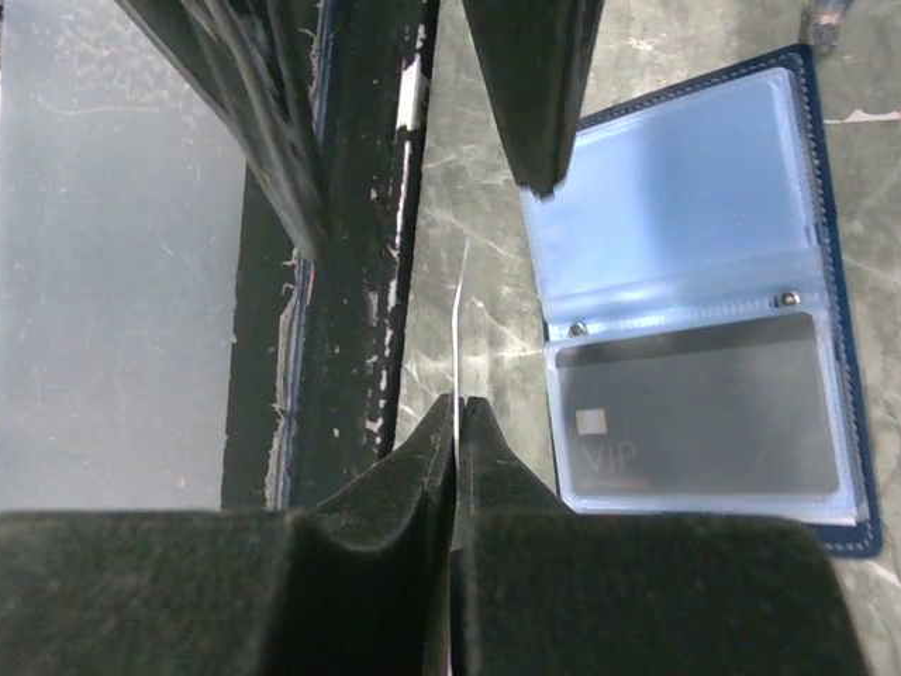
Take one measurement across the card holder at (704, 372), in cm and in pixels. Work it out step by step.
True size ~ 9.9 cm
Opposite edges: (546, 338), (846, 299)
Size in the image = sqrt((846 - 546)**2 + (338 - 299)**2) = 303 px
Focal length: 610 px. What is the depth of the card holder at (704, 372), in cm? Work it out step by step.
Distance = focal length * true size / size in the image = 610 * 9.9 / 303 = 19.9 cm
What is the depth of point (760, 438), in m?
0.186
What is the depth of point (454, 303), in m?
0.267
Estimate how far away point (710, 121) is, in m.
0.189
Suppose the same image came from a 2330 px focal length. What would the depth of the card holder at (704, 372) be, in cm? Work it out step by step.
Distance = focal length * true size / size in the image = 2330 * 9.9 / 303 = 76.1 cm
